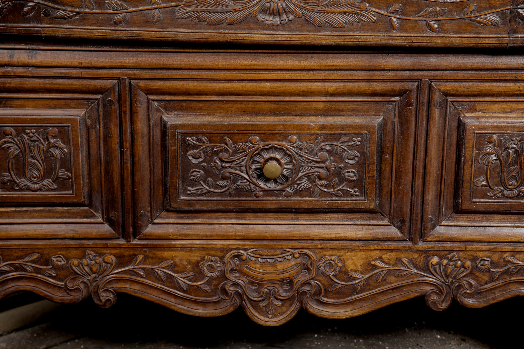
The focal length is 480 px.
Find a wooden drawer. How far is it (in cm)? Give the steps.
Pixel: (286, 132)
Edge pixels: (133, 159), (412, 159)
Size in the image = 412 - 133 = 279 px
Actual size ~ 40.0 cm
Depth = focal length * actual size / size in the image = 480 * 40.0 / 279 = 68.8 cm
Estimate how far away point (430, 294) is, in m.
0.72
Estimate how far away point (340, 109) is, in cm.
68.6
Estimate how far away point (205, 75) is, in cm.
67.6
